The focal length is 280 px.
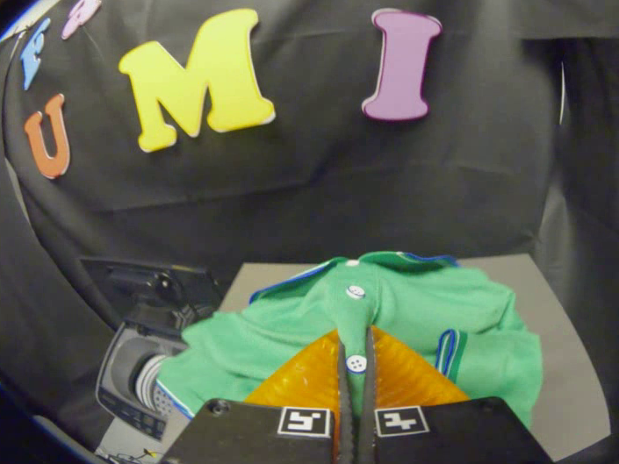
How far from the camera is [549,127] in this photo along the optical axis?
0.431 metres

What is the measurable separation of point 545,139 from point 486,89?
0.205 metres

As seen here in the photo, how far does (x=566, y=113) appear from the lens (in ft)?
1.169

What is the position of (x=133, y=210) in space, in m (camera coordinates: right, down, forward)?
(-0.545, -0.066, 0.734)

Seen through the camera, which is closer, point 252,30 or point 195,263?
point 252,30

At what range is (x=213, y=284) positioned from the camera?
446 mm

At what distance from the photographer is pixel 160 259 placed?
2.757 ft

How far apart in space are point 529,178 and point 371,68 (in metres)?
0.478

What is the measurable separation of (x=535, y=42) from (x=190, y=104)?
79.8 cm

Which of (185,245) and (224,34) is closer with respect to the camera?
(224,34)

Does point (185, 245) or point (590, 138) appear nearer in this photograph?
point (590, 138)

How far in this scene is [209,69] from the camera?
1.577 ft

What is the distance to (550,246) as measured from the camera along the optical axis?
51.7 centimetres

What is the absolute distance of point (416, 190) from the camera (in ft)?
2.001

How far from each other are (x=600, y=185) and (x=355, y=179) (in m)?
0.550

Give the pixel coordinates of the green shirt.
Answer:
(404, 311)

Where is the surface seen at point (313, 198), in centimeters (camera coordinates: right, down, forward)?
(0.9, -8.9, 66.0)

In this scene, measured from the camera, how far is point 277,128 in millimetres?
567

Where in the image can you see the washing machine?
(141, 365)

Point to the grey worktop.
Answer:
(572, 391)
